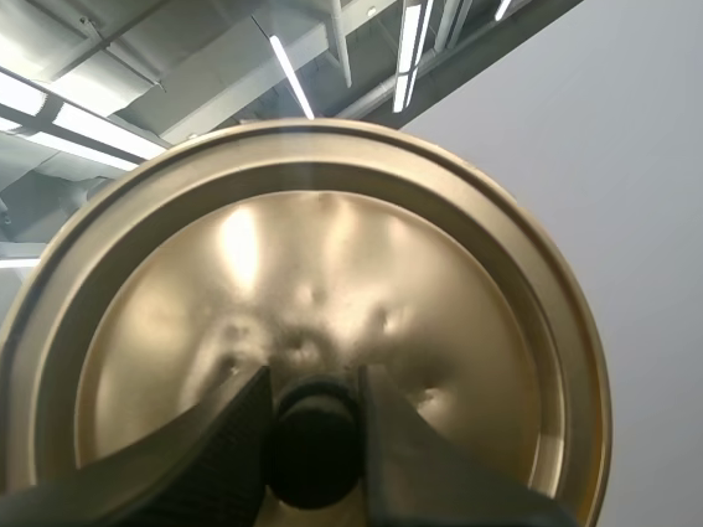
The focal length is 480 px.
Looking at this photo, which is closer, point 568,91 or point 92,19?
point 568,91

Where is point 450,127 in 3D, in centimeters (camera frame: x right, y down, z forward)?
(7.9, -10.8, 37.9)

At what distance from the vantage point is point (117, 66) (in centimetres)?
218.3

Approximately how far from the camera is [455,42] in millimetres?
3124

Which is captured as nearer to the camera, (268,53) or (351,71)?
(268,53)

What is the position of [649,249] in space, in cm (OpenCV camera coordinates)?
(25.0, -1.2, 39.4)

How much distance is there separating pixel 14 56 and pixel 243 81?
3.817ft

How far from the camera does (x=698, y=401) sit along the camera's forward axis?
0.41 m

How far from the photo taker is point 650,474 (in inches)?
16.50

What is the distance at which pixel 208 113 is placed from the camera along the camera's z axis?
2918 millimetres

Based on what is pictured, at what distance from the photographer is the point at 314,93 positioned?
3.40 m

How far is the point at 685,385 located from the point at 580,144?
23.2cm

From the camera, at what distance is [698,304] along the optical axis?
40.1 centimetres

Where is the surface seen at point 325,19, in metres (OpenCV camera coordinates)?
(-0.142, -1.346, 2.639)

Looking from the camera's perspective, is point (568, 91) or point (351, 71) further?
point (351, 71)

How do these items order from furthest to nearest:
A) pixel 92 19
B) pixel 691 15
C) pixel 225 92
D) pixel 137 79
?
1. pixel 225 92
2. pixel 137 79
3. pixel 92 19
4. pixel 691 15

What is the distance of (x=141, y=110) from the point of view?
8.632 feet

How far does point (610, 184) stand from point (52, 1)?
2073mm

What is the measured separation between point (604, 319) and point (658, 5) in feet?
0.83

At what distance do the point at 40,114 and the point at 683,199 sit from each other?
1.22 meters

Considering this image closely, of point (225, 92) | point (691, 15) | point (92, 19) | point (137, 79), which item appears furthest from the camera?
point (225, 92)

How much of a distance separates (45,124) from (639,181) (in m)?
1.21

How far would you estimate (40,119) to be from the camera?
1.09m
